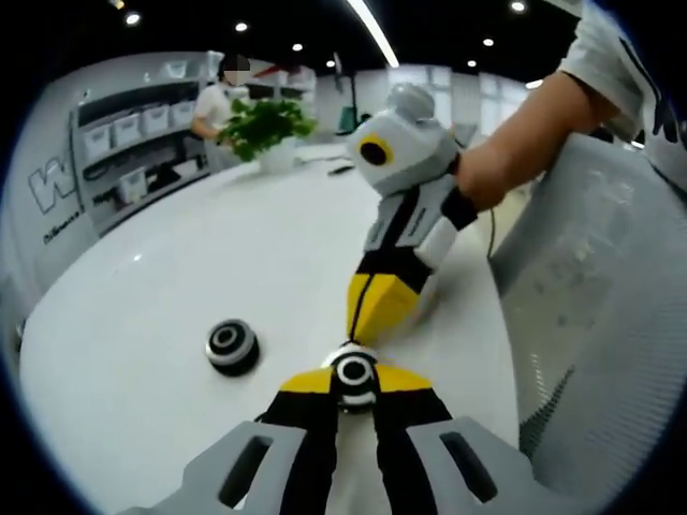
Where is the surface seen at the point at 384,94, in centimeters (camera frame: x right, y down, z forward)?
(75.4, -367.1, 391.8)

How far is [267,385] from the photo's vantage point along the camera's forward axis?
0.436 feet

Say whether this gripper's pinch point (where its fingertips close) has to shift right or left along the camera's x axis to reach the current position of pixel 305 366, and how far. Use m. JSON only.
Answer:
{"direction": "left", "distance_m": 0.035}

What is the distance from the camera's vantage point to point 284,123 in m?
0.644

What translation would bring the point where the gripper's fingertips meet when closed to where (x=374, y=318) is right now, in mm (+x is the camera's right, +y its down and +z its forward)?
(11, -25, 22)

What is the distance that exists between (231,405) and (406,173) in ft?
0.691

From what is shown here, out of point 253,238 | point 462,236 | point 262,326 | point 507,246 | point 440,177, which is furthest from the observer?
point 253,238

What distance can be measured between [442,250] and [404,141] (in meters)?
0.081

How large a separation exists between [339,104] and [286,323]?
517.1 cm

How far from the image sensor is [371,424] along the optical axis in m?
0.110

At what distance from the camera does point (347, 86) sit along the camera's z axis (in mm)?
3691

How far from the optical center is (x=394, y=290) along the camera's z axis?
0.444 ft

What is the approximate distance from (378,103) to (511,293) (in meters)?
5.246

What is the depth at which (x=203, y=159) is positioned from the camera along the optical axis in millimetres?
2232

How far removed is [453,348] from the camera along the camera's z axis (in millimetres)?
150

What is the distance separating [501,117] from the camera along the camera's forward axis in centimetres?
321.5

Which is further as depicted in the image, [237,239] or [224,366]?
[237,239]

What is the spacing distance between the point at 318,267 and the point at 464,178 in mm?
171

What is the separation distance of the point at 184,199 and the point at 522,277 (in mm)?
985

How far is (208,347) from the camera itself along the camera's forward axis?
13.6cm

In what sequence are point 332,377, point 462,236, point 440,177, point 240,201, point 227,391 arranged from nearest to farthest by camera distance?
point 332,377, point 227,391, point 440,177, point 462,236, point 240,201

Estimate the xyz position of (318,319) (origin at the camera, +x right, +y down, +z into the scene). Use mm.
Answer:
(-26, 46, 184)

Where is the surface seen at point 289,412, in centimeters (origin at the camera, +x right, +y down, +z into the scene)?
(-2.1, 5.2, 6.6)

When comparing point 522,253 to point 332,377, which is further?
point 522,253

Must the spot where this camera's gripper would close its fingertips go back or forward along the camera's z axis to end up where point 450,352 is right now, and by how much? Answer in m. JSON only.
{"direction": "forward", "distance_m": 0.031}

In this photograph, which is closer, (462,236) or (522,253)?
(522,253)

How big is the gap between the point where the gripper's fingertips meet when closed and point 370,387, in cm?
1.5
